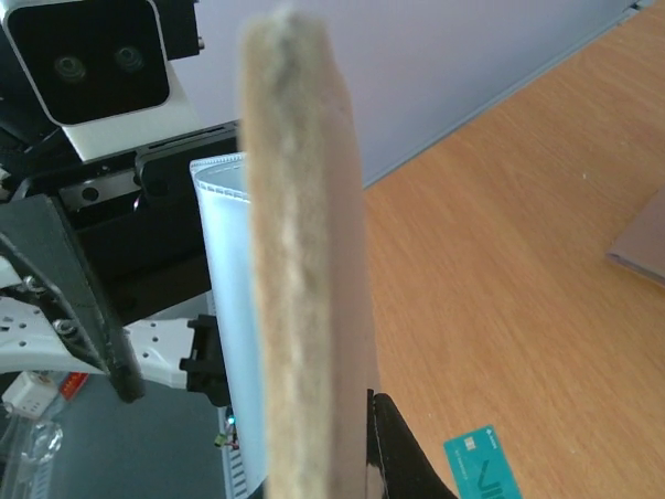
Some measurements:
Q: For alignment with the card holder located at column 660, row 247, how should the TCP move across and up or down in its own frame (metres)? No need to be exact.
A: right 0.30 and down 0.10
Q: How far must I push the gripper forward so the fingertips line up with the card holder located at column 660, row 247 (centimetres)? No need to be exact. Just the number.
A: 31
